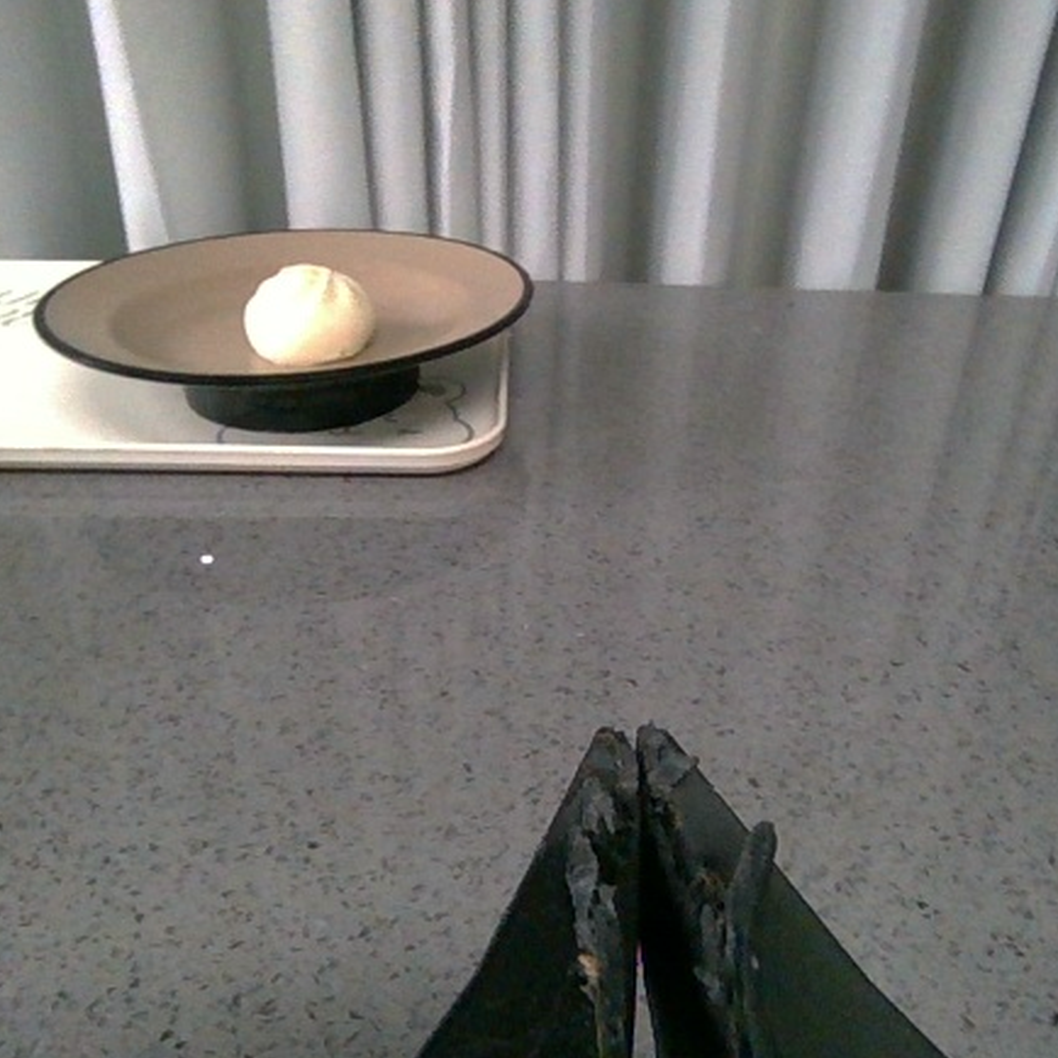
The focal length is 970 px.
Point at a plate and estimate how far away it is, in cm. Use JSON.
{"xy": [152, 315], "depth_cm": 47.1}
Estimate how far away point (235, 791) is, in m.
0.25
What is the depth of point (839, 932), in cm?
22.1
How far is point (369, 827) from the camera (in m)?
0.24
